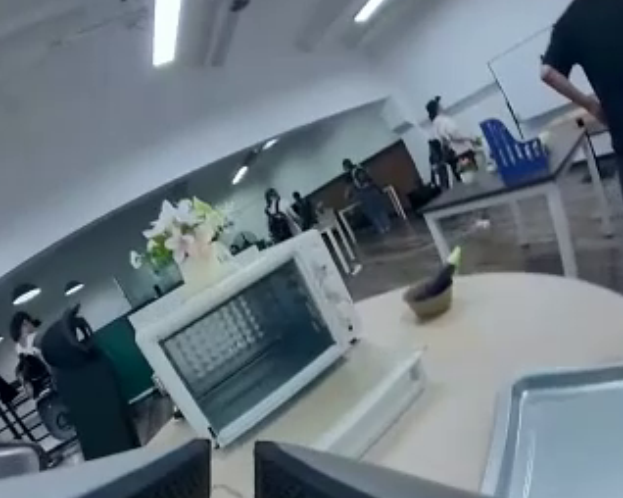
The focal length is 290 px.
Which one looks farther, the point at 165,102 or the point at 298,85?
the point at 298,85

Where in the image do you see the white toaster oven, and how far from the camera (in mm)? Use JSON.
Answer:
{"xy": [245, 330], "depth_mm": 766}

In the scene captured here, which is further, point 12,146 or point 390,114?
point 390,114

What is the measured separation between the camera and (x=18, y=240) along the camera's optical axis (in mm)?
2227

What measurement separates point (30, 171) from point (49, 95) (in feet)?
2.92

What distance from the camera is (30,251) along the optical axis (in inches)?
90.42

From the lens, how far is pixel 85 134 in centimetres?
268.6

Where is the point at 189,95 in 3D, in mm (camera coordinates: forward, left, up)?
(3422, 1457, 2019)

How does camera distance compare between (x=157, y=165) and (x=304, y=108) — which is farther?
(x=304, y=108)

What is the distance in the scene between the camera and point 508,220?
3154 millimetres

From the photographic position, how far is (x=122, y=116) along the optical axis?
2.94m

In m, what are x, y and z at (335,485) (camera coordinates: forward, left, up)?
(0.064, -0.009, -0.060)

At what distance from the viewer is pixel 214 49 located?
339.0 centimetres

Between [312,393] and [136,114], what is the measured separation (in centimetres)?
375.4

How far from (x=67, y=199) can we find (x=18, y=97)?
1.26 metres

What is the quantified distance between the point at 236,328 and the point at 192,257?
27.4cm

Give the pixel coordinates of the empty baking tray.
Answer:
[598,469]

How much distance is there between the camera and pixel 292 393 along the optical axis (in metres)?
0.51

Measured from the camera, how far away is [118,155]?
2.92m
